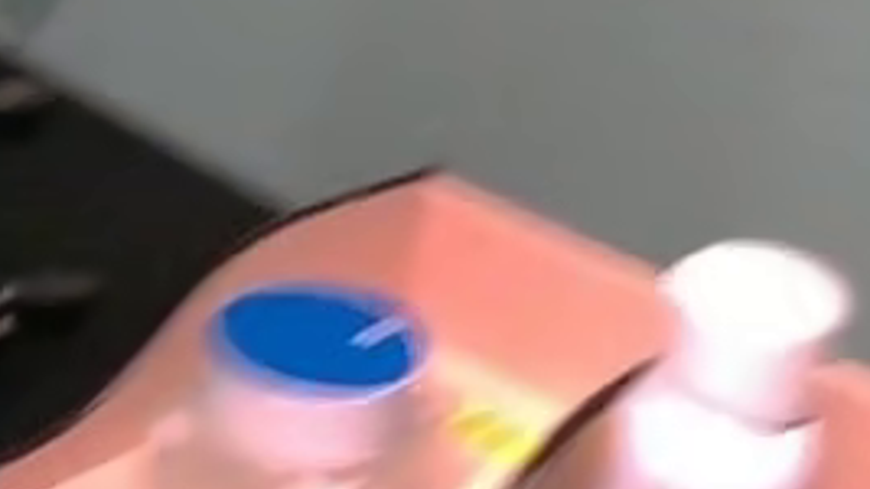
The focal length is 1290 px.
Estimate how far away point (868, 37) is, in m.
0.495
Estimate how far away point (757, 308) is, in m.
0.258
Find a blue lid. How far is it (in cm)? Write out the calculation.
Position in the image: (298, 334)
Edges: (214, 320), (420, 354)
Apparent size = √((420 - 214)² + (354 - 320)²) = 209 px
Physical size ≈ 5.1 cm
Distance = focal length · physical size / apparent size = 1290 · 5.1 / 209 = 31.5 cm
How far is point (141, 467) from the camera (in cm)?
33.9
